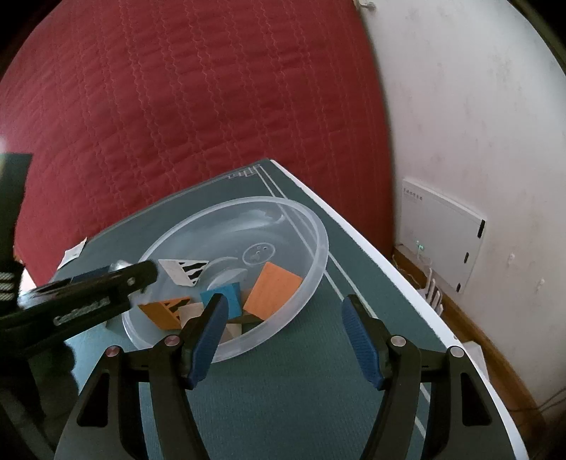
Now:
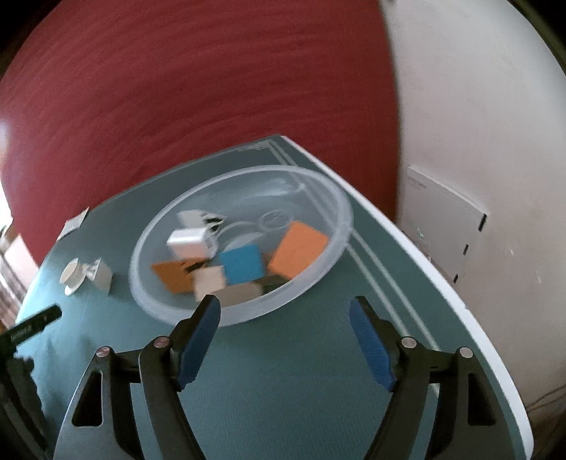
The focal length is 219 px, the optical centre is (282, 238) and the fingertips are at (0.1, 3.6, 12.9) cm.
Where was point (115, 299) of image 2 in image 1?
[111, 331]
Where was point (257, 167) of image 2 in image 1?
[241, 199]
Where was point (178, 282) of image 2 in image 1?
[165, 320]
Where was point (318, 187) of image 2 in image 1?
[299, 216]
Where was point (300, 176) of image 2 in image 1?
[282, 206]
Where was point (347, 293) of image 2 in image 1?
[327, 325]
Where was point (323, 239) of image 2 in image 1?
[296, 278]
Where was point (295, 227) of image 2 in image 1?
[268, 267]
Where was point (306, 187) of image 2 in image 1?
[289, 217]
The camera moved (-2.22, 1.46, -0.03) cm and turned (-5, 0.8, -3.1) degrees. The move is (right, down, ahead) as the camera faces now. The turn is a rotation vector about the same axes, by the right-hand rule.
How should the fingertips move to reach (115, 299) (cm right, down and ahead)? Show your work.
Match in image 1: (111, 331)
Lens distortion: too large to triangulate
Depth by eye ≈ 19.1 cm
Right of the camera ≈ -19.4 cm
Down from the camera ≈ 7.0 cm
From the fingertips = (right, down, depth) - fingertips = (-19.4, 7.0, 19.1) - (0.1, 3.6, 12.9) = (-19.5, 3.4, 6.2) cm
Would the fingertips close on that exact spot? no
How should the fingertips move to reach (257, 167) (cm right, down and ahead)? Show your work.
Match in image 1: (241, 199)
Lens distortion: small
Corrected for the turn = (241, 199) rotated by (5, -0.8, 3.1) degrees = (240, 176)
Parallax in x = 240 - 257 = -17 px
Pixels from centre = 240 - 282 = -42 px
Depth = (focal length * move right - pixels from centre * move ahead) / parallax = (219 * (-2.22) - (-42) * (-0.03)) / (-17) = (-486.18 - 1.26) / (-17) = -487.44 / (-17) = 28.7 cm
Right of the camera ≈ -3.4 cm
Down from the camera ≈ -9.7 cm
From the fingertips = (right, down, depth) - fingertips = (-3.4, -9.7, 28.7) - (0.1, 3.6, 12.9) = (-3.5, -13.3, 15.8) cm
Would the fingertips close on that exact spot? no
